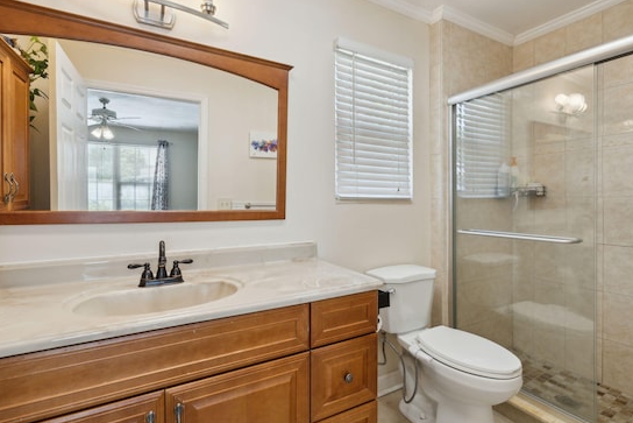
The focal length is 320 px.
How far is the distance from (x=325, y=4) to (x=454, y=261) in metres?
1.81

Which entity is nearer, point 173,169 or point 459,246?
point 173,169

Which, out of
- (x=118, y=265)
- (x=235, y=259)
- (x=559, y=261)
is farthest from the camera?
(x=559, y=261)

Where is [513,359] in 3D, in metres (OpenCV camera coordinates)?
(0.92, 0.69, 1.48)

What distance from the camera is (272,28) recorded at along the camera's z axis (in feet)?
5.49

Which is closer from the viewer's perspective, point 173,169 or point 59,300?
point 59,300

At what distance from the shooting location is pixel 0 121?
116 cm

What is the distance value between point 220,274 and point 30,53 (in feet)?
3.65

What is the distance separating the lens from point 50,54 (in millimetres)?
1217

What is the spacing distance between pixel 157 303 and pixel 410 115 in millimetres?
1846

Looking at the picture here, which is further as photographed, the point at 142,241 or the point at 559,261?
the point at 559,261

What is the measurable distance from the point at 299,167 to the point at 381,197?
59cm

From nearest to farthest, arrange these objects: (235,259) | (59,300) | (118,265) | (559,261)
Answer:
(59,300) → (118,265) → (235,259) → (559,261)

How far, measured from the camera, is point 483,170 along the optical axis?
218 centimetres

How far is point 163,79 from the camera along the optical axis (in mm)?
1420

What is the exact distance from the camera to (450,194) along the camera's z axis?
2208mm

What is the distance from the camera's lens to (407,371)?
74.6 inches

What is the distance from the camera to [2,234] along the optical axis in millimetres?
1150

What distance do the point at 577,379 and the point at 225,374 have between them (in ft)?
6.27

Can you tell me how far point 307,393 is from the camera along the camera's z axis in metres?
1.14

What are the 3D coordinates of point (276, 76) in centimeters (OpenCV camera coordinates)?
(-21, -70, 167)

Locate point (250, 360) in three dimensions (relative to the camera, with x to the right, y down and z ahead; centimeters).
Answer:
(-21, 49, 103)

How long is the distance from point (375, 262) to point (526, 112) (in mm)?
1333
